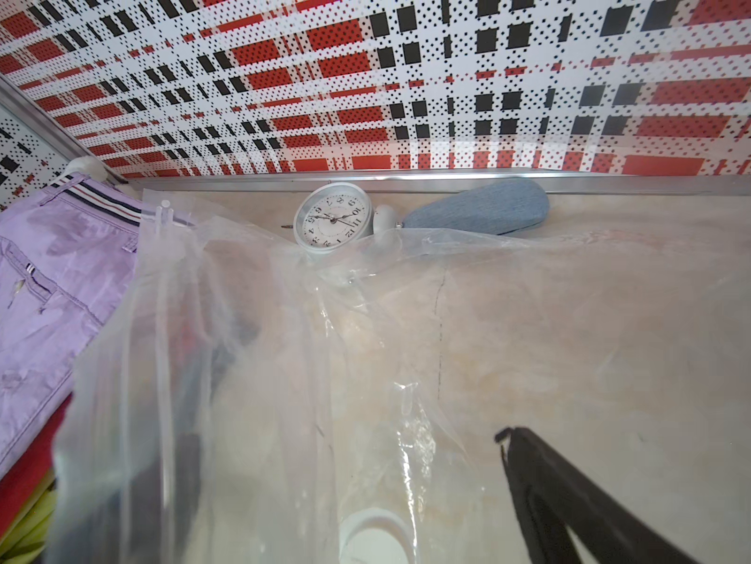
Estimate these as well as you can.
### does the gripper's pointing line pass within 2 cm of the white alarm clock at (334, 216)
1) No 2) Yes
1

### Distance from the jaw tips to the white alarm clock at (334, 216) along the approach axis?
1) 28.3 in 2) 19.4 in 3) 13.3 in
3

